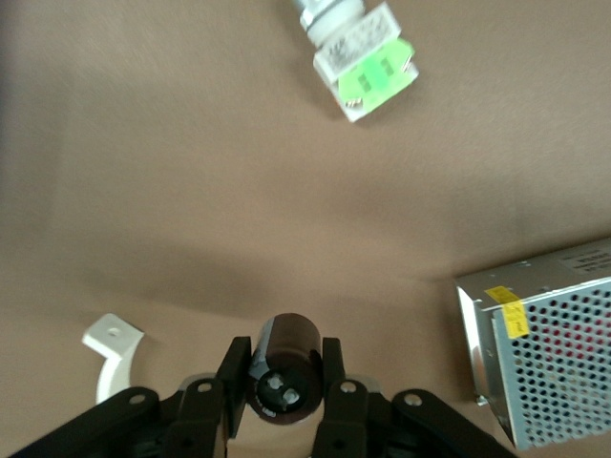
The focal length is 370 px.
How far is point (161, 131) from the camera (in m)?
0.196
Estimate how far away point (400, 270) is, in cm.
22.0
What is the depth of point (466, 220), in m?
0.211
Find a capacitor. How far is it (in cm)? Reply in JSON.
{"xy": [284, 374], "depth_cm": 13.4}
